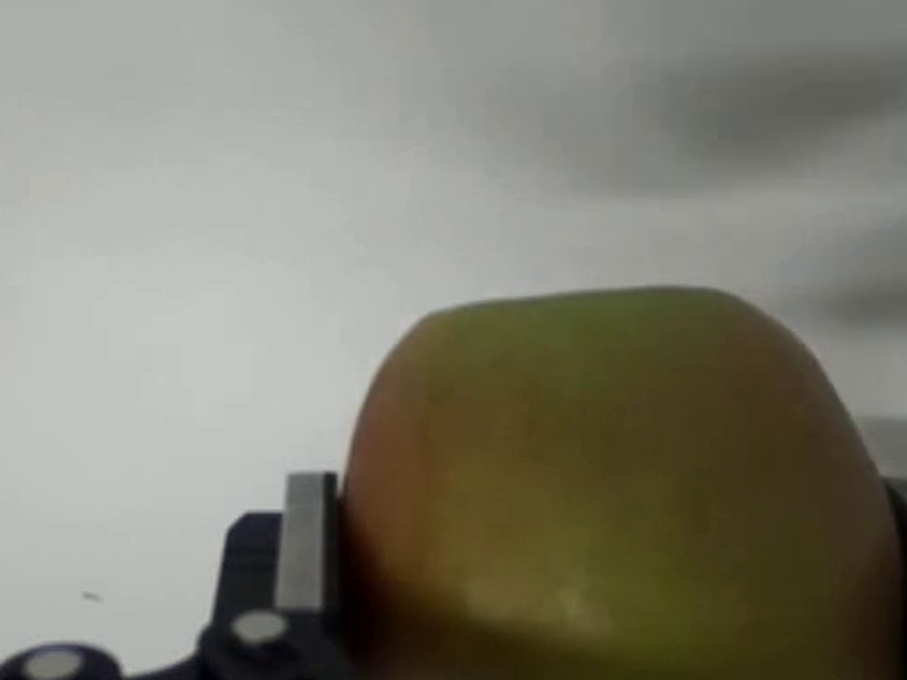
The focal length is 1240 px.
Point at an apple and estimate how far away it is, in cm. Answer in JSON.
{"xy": [615, 444], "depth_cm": 13.4}
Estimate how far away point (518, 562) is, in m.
0.13
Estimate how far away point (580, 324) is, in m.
0.15
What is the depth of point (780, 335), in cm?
15.0
